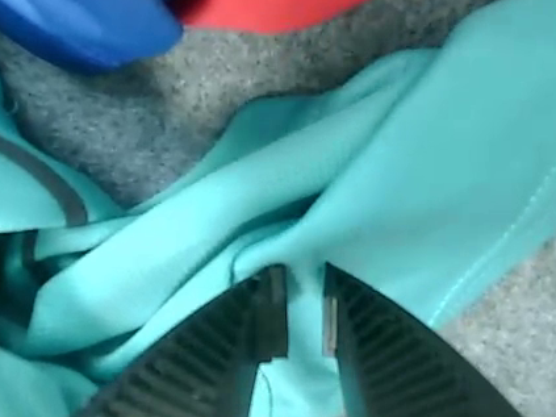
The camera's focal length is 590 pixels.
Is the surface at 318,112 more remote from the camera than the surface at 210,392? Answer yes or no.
yes
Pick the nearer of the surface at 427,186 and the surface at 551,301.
the surface at 427,186
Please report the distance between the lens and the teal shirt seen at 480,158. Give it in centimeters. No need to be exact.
about 11 cm
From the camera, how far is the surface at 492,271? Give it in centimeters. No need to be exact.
about 12 cm
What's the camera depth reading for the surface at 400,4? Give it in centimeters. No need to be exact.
about 13 cm
